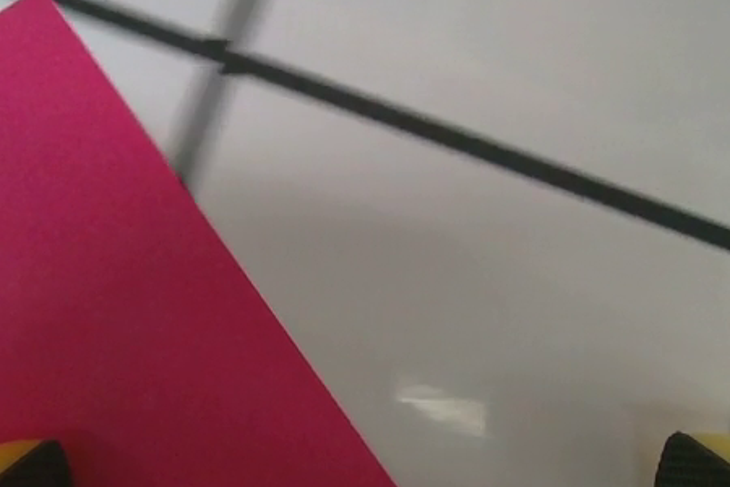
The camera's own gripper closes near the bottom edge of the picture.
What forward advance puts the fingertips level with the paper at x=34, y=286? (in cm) 1.5 cm
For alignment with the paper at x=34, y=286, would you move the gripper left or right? left
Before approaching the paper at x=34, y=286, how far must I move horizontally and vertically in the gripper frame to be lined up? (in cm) 5.0 cm to the left, 2.2 cm up
